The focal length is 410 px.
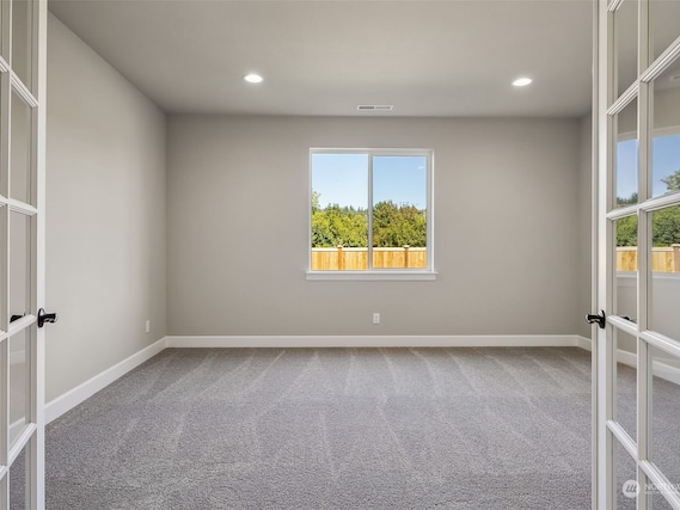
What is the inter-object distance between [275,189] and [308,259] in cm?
88

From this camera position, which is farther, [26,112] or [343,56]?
[343,56]

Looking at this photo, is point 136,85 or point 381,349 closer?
point 136,85

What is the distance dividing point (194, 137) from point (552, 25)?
3.53 metres

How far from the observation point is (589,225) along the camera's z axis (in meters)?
4.45

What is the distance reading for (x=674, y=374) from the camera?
35.8 inches

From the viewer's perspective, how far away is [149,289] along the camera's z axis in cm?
413

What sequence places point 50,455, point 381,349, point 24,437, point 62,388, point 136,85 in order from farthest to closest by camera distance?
point 381,349
point 136,85
point 62,388
point 50,455
point 24,437

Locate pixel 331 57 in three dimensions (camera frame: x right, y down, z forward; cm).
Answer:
(-7, -154, 318)

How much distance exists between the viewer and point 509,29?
2.82 m

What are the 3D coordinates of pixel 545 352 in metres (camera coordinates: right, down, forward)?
(2.18, 1.04, 4.41)

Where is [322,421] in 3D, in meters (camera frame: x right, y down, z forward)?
(-0.12, 1.08, 2.64)

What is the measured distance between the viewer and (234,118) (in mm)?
4566

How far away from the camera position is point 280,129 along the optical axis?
15.0ft

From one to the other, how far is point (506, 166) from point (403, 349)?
2.39 meters

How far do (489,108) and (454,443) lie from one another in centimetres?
344

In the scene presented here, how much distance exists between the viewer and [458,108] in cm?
434

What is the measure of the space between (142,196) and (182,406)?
2.15m

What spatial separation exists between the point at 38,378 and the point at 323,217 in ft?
11.9

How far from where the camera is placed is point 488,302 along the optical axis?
472 centimetres

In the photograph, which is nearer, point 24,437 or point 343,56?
point 24,437

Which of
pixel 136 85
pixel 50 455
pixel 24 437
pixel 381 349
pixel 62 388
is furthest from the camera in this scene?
pixel 381 349

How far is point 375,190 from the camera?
4.76m
